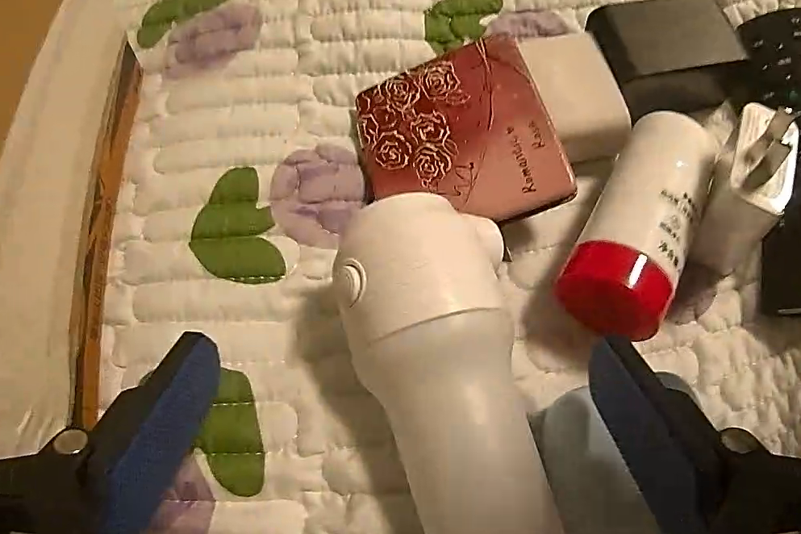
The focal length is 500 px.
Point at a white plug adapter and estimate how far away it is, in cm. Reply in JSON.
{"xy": [755, 175], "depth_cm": 12.2}
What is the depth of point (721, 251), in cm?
14.3
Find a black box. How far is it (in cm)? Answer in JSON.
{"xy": [665, 52], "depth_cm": 16.8}
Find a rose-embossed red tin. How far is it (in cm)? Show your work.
Position in the image: (465, 133)
Edge pixels: (366, 184), (546, 110)
Size in the image = √((546 - 366)² + (184 - 110)²) = 195 px
Actual size ≈ 6.8 cm
Distance from the camera = focal length · actual size / size in the image = 500 · 6.8 / 195 = 17.4 cm
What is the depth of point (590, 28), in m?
0.186
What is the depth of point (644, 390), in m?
0.083
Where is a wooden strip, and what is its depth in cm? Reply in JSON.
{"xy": [109, 214], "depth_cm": 15.8}
